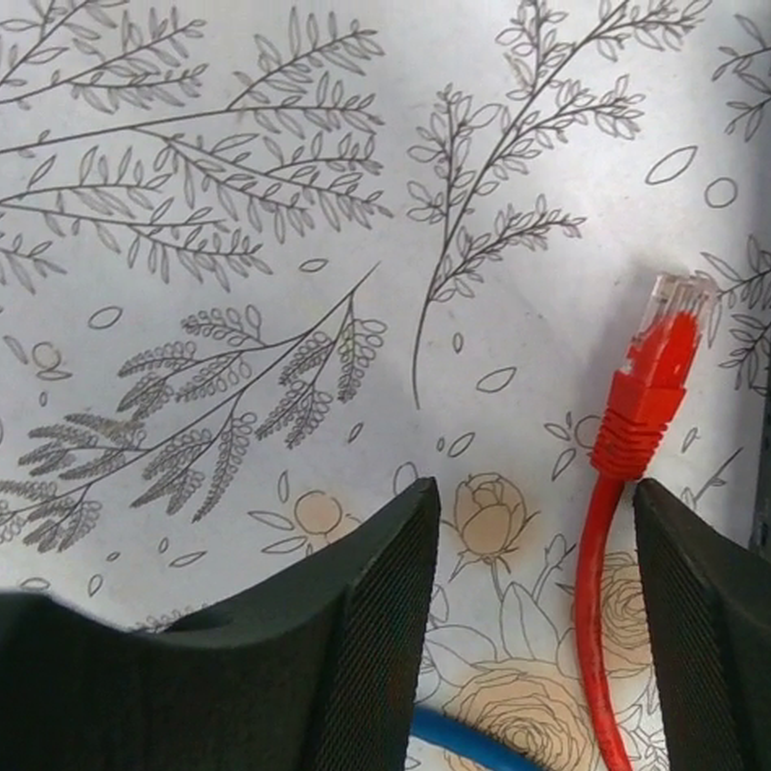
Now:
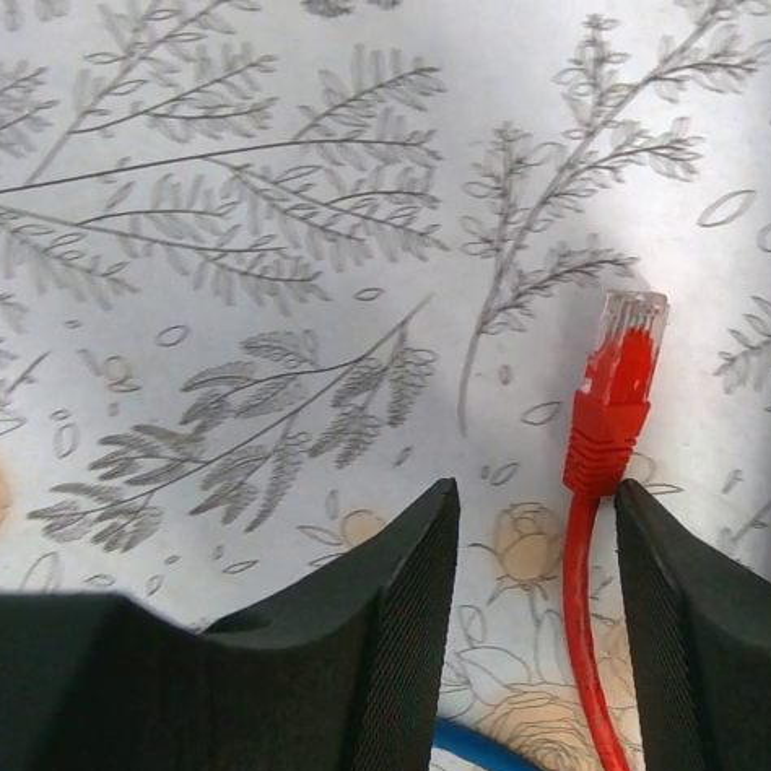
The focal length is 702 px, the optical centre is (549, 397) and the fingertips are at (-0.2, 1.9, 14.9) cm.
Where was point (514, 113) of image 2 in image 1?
[456, 74]
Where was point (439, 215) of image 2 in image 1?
[383, 181]
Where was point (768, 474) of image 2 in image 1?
[724, 430]
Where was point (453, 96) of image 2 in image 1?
[392, 59]
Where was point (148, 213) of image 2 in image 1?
[75, 189]
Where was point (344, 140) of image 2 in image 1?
[281, 107]
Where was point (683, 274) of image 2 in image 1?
[632, 232]
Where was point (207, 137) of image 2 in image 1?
[136, 106]
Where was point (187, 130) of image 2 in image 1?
[115, 100]
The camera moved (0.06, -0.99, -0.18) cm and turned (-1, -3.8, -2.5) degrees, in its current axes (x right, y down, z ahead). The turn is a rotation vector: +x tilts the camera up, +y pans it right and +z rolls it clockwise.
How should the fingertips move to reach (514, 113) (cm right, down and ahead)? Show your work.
In image 1: (456, 74)
Lens distortion: small
Without the rotation = (456, 74) rotated by (1, 3.8, 2.5) degrees = (517, 58)
Parallax in y = 58 - 113 = -55 px
Pixels from centre = 58 - 397 = -339 px
Depth = (focal length × move down - pixels from centre × move ahead) / parallax = (702 × (-0.99) - (-339) × (-0.18)) / (-55) = (-694.98 - 61.02) / (-55) = -756 / (-55) = 13.7 cm
Right of the camera = (x - centre x) × depth / focal length = (514 - 549) × 13.7 / 702 = -0.7 cm
Down from the camera = (y - centre y) × depth / focal length = (113 - 397) × 13.7 / 702 = -5.5 cm
Offset = (right, down, depth) - fingertips = (-0.7, -5.5, 13.7) - (-0.2, 1.9, 14.9) = (-0.5, -7.4, -1.2) cm
Is that point where the fingertips would close? no
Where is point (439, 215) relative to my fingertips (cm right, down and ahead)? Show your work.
In image 1: (383, 181)
Lens distortion: small
Without the rotation = (383, 181) rotated by (1, 3.8, 2.5) degrees = (440, 164)
Parallax in y = 164 - 215 = -51 px
Pixels from centre = 164 - 397 = -233 px
Depth = (focal length × move down - pixels from centre × move ahead) / parallax = (702 × (-0.99) - (-233) × (-0.18)) / (-51) = (-694.98 - 41.94) / (-51) = -736.92 / (-51) = 14.4 cm
Right of the camera = (x - centre x) × depth / focal length = (439 - 549) × 14.4 / 702 = -2.3 cm
Down from the camera = (y - centre y) × depth / focal length = (215 - 397) × 14.4 / 702 = -3.7 cm
Offset = (right, down, depth) - fingertips = (-2.3, -3.7, 14.4) - (-0.2, 1.9, 14.9) = (-2.1, -5.6, -0.5) cm
Is that point where the fingertips would close? no
